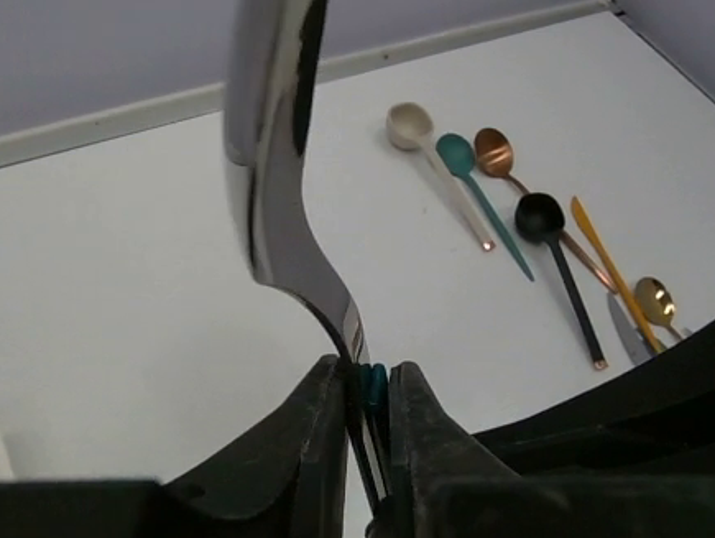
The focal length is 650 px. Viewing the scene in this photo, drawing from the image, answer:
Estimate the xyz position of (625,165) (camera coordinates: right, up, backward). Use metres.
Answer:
(0.294, 0.114, -0.693)

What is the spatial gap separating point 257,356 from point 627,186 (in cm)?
43.3

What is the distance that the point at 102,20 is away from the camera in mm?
561

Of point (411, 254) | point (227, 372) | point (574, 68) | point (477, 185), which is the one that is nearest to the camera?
point (227, 372)

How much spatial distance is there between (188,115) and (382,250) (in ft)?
0.781

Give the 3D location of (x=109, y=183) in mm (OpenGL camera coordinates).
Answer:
(-214, 73, -571)

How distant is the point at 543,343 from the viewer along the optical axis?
1.775 ft

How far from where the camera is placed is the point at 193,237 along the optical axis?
1.810 ft

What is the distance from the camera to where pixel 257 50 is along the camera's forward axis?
2.95 inches

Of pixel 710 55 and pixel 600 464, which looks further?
pixel 710 55

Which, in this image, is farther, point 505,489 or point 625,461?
point 625,461

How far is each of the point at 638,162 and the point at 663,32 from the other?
304 millimetres

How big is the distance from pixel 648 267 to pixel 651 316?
2.43 inches

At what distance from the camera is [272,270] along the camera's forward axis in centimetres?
9.5

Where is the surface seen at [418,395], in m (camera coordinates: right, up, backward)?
(0.011, -0.022, -0.112)

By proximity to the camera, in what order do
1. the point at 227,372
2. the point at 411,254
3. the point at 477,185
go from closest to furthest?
the point at 227,372, the point at 411,254, the point at 477,185

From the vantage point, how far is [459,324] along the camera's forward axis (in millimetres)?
539

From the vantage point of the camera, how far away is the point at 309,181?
1.991 feet

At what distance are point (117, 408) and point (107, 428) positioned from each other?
0.050 feet

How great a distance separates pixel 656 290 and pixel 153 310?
440mm

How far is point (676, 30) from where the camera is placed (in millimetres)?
865

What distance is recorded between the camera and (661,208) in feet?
2.171
